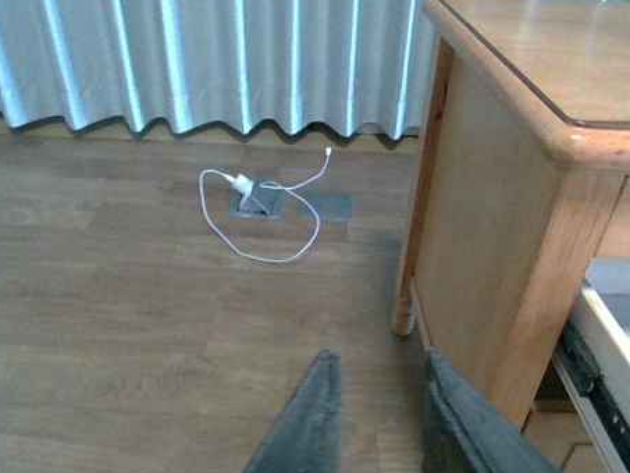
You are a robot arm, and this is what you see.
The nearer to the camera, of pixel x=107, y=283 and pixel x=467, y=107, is pixel x=467, y=107.
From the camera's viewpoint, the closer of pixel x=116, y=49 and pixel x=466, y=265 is pixel x=466, y=265.
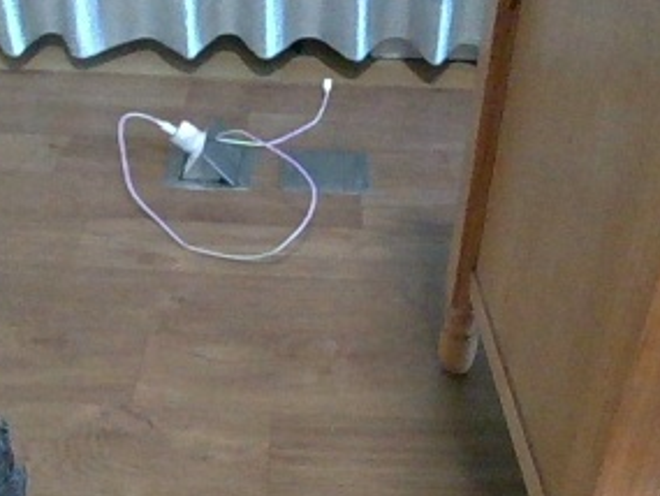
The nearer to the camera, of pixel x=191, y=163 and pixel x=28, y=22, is pixel x=191, y=163.
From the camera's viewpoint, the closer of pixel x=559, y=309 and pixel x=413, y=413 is pixel x=559, y=309.
